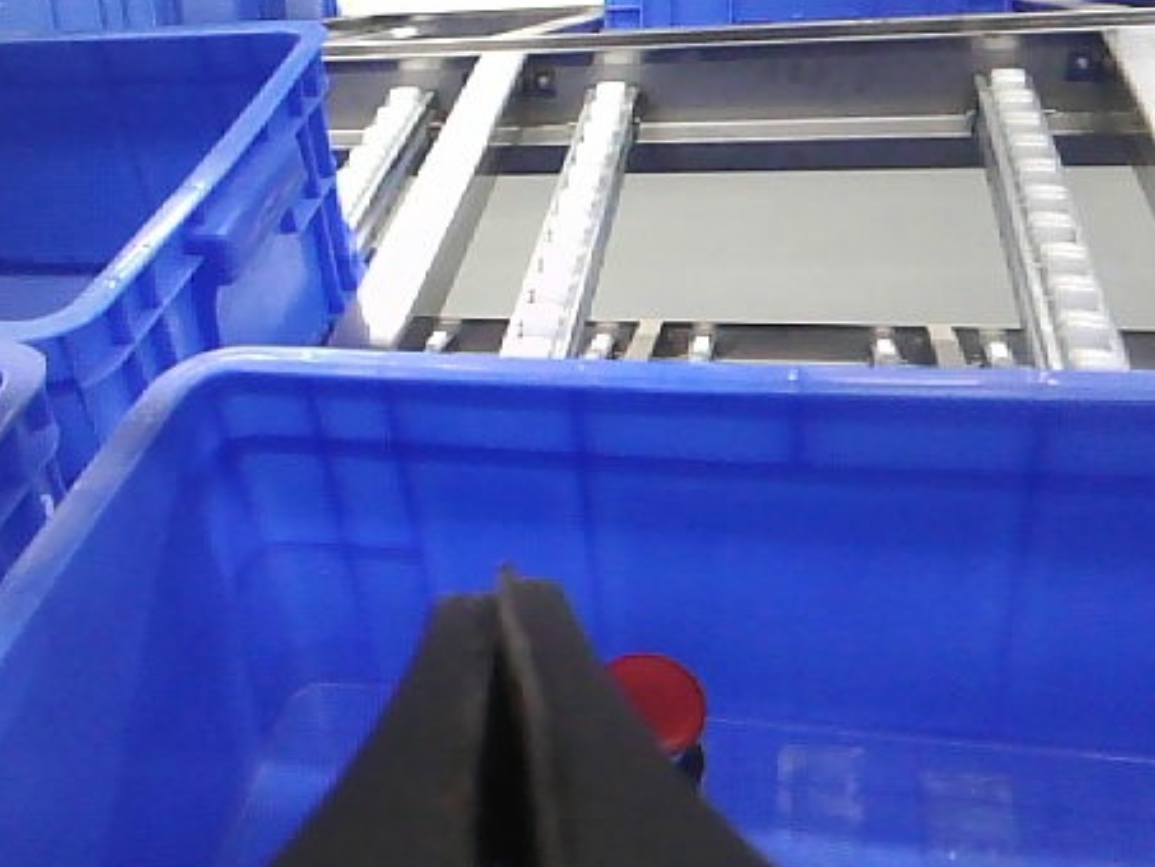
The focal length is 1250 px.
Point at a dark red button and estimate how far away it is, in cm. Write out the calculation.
Position in the image: (666, 694)
Edge pixels: (635, 653), (697, 738)
Apparent size = √((697 - 635)² + (738 - 653)²) = 105 px
Real size ≈ 3.3 cm
Depth = focal length · real size / apparent size = 1250 · 3.3 / 105 = 39.3 cm
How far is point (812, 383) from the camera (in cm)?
39.2
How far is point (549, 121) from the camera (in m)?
1.083
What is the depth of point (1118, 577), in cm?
40.2
